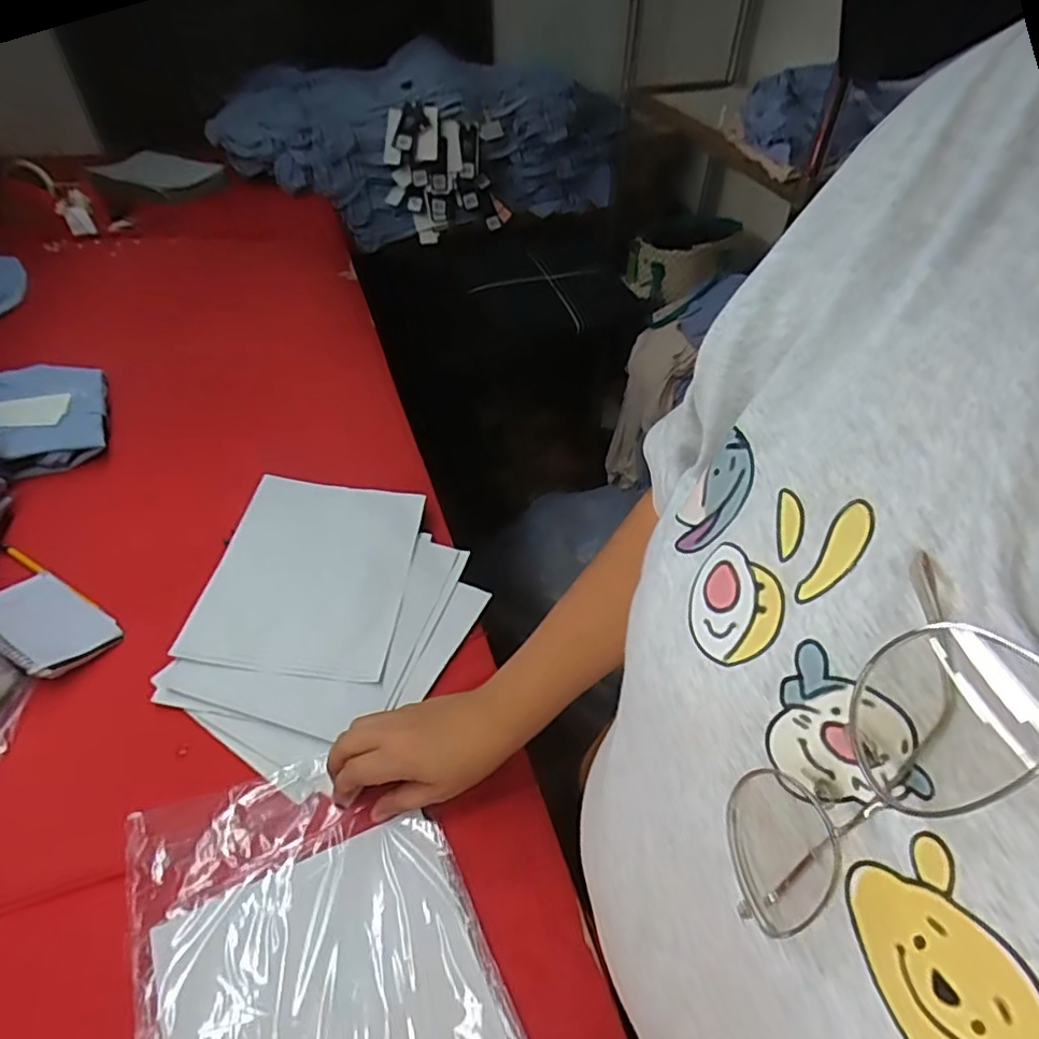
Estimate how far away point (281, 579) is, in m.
0.672
